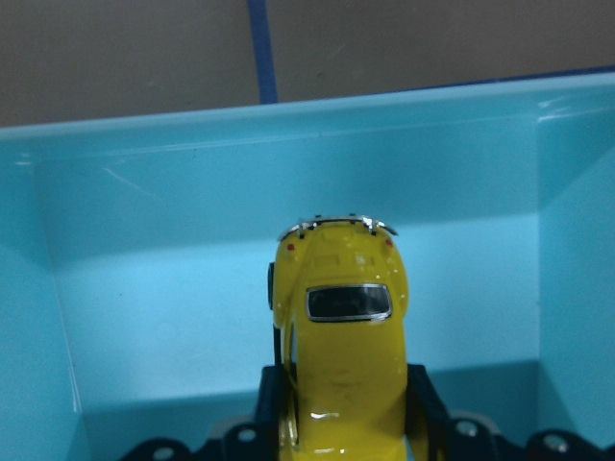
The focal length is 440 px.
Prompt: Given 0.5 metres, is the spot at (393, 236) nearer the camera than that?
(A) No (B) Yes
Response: (B)

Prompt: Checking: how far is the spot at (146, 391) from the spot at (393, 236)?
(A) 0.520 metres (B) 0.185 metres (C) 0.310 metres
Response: (B)

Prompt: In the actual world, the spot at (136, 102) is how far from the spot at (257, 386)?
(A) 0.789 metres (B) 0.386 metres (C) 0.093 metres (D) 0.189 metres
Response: (D)

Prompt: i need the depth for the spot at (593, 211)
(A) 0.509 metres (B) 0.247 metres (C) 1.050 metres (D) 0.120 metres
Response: (B)

